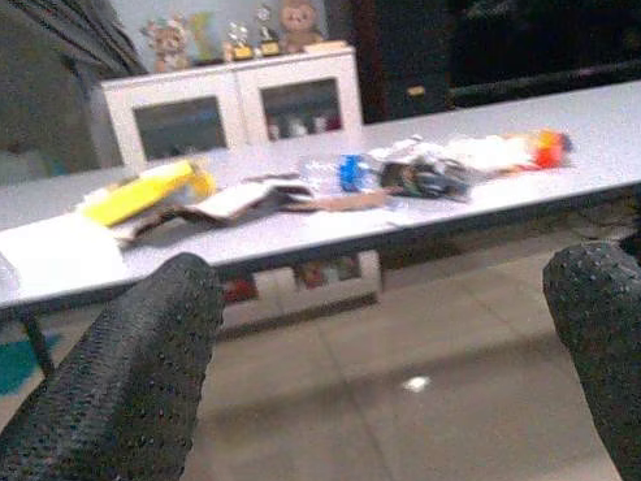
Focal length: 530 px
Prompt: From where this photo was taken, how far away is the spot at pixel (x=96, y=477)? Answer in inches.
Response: 2.3

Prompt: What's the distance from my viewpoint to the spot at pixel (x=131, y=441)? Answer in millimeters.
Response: 65

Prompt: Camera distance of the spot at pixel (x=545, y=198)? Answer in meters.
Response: 0.572

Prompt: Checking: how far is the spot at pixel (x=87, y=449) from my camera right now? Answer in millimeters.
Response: 58

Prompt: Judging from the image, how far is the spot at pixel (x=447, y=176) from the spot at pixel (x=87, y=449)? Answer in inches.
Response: 23.9

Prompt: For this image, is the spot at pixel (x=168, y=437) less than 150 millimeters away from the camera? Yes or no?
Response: Yes.

